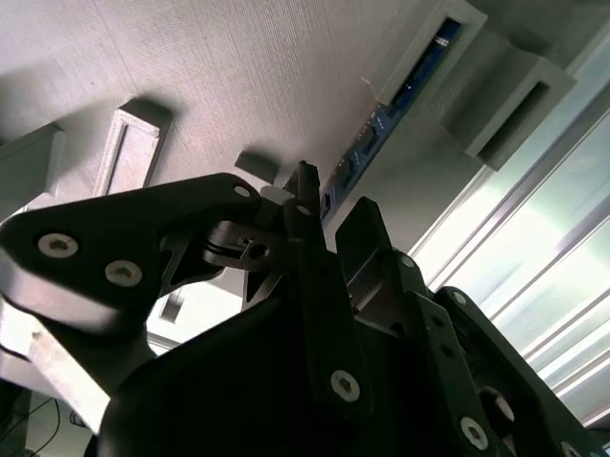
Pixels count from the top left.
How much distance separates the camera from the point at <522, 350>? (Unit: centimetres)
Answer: 22.3 centimetres
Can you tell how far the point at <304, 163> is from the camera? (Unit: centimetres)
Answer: 14.8 centimetres
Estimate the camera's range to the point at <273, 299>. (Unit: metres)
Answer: 0.088 metres
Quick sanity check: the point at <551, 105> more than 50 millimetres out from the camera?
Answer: yes
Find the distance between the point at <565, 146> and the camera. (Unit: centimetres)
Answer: 15.5 centimetres
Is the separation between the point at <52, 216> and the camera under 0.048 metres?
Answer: no
